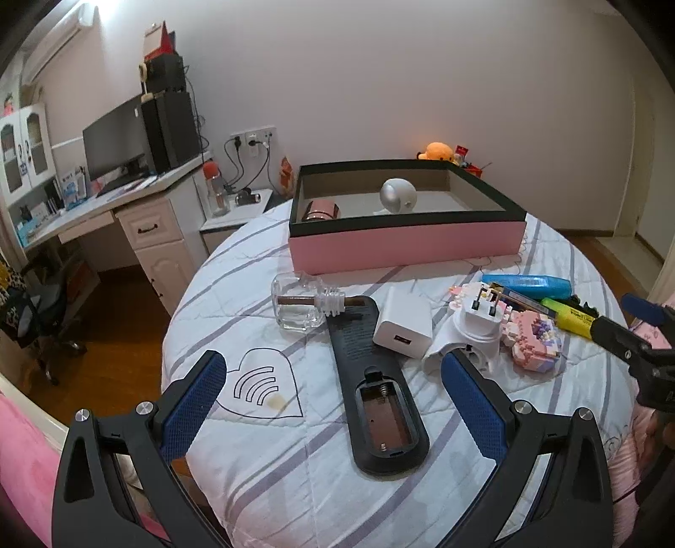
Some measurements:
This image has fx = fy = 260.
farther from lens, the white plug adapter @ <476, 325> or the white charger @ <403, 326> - The white charger.
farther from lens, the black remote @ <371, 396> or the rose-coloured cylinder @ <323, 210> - The rose-coloured cylinder.
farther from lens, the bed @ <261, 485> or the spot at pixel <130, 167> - The spot at pixel <130, 167>.
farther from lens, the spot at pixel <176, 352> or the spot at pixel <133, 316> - The spot at pixel <133, 316>.
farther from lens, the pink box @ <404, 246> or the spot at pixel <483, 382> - The pink box @ <404, 246>.
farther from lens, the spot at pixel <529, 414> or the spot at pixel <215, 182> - The spot at pixel <215, 182>.
